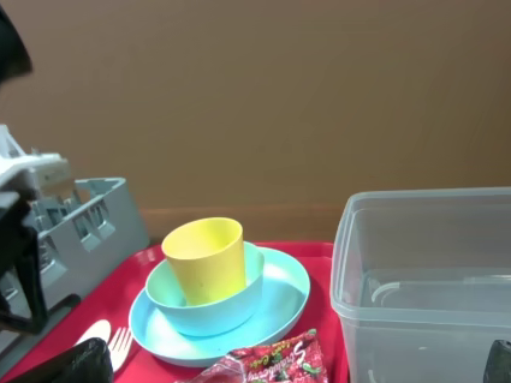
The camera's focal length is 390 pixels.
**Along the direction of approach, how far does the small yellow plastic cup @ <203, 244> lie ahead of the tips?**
Approx. 26 centimetres.

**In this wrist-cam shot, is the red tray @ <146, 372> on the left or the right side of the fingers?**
Hmm, left.

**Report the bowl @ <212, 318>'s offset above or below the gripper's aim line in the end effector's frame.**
For the arm to point straight at the bowl @ <212, 318>, its up/down shift in the gripper's own frame is 16 centimetres down.

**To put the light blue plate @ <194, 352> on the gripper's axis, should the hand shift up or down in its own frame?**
To aim directly at the light blue plate @ <194, 352>, the end effector must shift, in its own frame, down.

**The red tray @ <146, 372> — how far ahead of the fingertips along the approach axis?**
Something like 18 centimetres.

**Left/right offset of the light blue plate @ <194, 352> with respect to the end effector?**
Maybe 9 centimetres to the left.

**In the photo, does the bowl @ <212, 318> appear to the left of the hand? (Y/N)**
Y

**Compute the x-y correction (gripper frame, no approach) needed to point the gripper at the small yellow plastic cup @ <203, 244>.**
Move the gripper 9 centimetres to the left and 11 centimetres down.

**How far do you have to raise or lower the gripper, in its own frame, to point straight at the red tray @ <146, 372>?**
Go 20 centimetres down.

